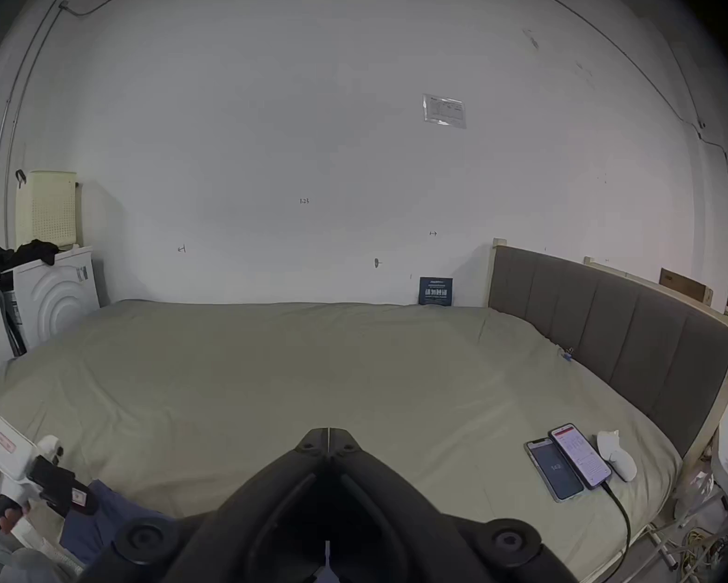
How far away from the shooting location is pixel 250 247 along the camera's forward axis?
3.767ft

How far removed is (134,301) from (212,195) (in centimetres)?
71.3

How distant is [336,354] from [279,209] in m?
0.757

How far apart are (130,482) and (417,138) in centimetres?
149.2

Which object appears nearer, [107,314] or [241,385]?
[241,385]

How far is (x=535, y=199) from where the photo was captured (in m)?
1.251

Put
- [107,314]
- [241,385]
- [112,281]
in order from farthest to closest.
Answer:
[112,281] → [107,314] → [241,385]

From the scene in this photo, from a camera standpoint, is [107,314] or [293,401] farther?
[107,314]

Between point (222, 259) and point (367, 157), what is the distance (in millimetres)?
836

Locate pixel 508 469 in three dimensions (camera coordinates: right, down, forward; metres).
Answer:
(0.257, 0.289, 0.339)

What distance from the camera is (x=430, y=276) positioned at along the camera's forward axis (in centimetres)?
128.4

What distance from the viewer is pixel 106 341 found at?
1.963 feet

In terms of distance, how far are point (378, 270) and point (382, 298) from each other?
0.142 meters

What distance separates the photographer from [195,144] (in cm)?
99.5

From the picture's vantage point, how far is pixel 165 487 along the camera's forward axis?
0.764 ft

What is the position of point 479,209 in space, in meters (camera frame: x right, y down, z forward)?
(0.588, -0.420, 1.232)

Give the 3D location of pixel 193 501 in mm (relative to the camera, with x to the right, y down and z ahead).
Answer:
(-228, 286, 230)

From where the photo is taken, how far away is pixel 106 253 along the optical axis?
3.377 ft

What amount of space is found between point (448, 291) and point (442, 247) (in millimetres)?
224

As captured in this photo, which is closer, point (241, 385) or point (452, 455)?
point (452, 455)

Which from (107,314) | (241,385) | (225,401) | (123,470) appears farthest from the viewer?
(107,314)

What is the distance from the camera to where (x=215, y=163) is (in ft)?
3.396

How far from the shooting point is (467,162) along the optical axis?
1.173m
